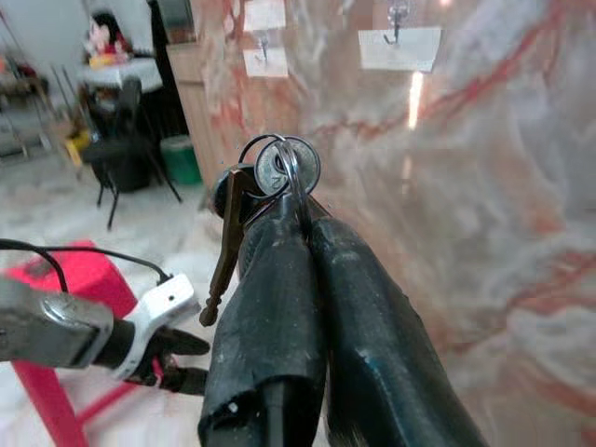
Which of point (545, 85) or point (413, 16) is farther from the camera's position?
point (413, 16)

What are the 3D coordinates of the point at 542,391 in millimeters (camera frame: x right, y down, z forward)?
(213, 150, 320)

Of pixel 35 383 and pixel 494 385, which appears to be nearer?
pixel 494 385

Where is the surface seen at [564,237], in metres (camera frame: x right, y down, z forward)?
(0.195, 0.014, 0.268)

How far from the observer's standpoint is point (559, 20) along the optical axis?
235 mm

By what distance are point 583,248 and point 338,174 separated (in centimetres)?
25.3

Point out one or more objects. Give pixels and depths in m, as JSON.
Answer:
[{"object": "small metal hook", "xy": [398, 20], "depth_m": 0.321}]

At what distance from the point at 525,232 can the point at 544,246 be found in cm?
1.6

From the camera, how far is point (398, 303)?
0.06 meters

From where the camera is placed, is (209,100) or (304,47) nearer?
(304,47)

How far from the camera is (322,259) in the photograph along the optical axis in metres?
0.07

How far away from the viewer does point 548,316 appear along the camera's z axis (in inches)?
11.59

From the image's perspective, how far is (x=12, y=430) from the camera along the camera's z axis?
109.9 centimetres

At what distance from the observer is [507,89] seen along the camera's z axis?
270 millimetres

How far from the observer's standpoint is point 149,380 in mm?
383

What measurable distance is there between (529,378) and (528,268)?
10.7 cm

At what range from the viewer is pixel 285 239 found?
2.76 inches

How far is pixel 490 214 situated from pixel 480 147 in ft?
0.19
